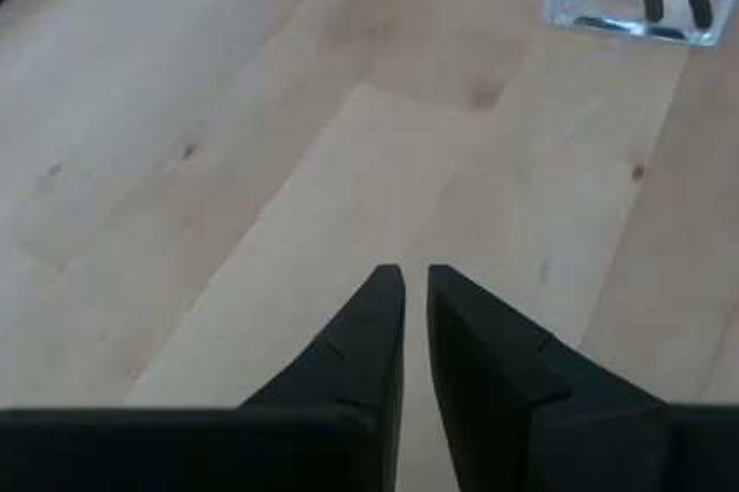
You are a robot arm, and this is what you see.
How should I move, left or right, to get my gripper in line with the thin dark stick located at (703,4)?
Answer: Right.
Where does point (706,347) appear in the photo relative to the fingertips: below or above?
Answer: Below.
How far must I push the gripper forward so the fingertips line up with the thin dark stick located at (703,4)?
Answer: Roughly 8.8 centimeters.
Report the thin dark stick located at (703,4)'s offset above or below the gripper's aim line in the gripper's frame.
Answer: Up: 4.8 centimeters.
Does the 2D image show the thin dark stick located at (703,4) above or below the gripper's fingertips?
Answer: Above.
